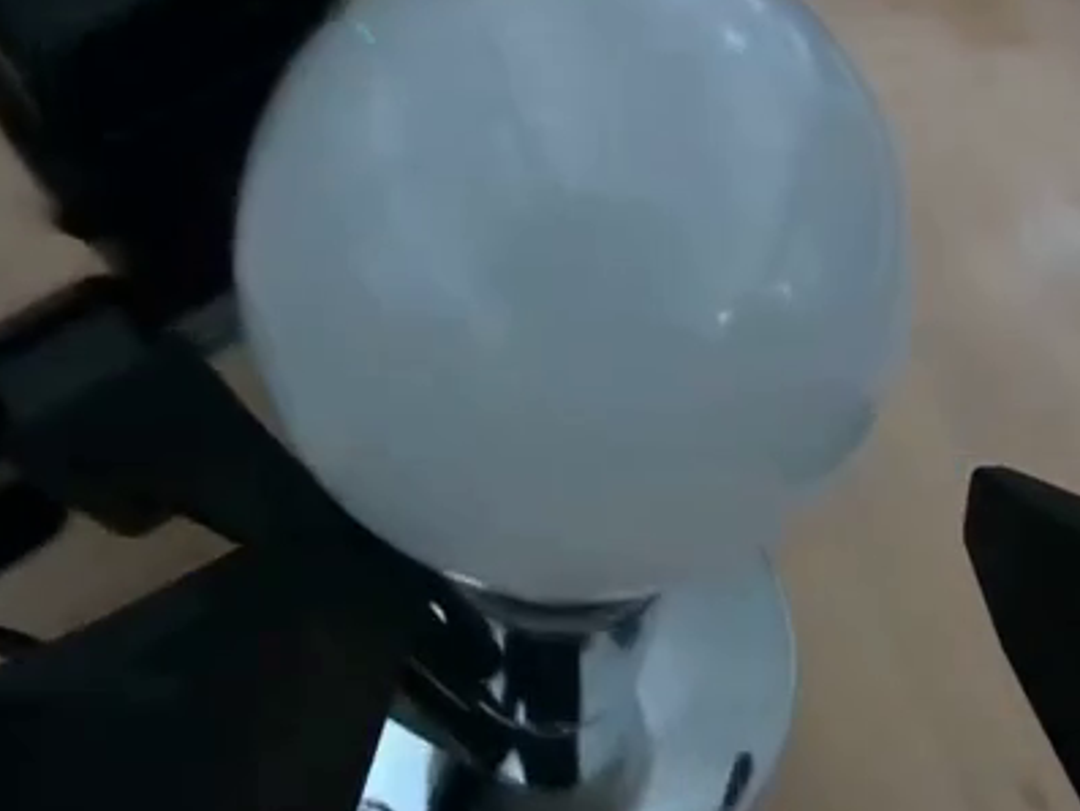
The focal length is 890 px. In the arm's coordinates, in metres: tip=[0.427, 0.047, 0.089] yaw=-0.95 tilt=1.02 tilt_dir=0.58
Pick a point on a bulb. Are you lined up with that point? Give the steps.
Bulb: at (572, 210)
Going straight down, the gripper lands at: (699, 493)
Offset right in the picture ≈ -0.017 m
Offset up in the picture ≈ 0.004 m
Picture right, in the arm's axes = (cos(yaw), sin(yaw)) = (cos(-0.95), sin(-0.95)) = (0.582, -0.813)
Picture up, in the arm's axes = (-sin(yaw), cos(yaw)) = (0.813, 0.582)
Move = offset right × picture right + offset up × picture up = -0.017 × (0.582, -0.813) + 0.004 × (0.813, 0.582) = (-0.007, 0.016) m
New position = tip + move = (0.427, 0.047) + (-0.007, 0.016) = (0.420, 0.063) m
Distance to move = √((-0.007)² + 0.016²) = 0.017 m
Lined up (within 0.02 m)? 0.017 < 0.02, so yes
